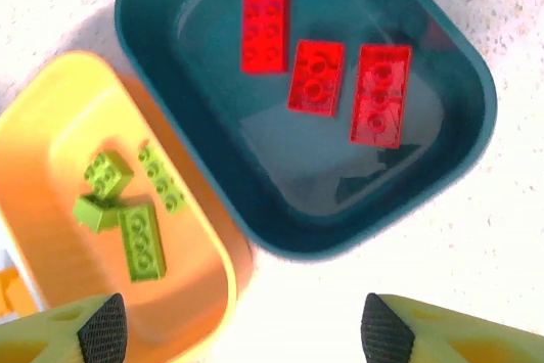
The TCP must translate sideways to align with the orange tray located at (53, 142), by 18.1 centimeters left.
The distance from the camera to the teal tray located at (155, 30) comes out to 32.3 centimeters.
The forward distance from the fingertips along the approach axis to the orange tray located at (53, 142) is 28.7 centimeters.
To aim the arm at the teal tray located at (155, 30), jog it 6.9 centimeters left and 2.8 centimeters up.
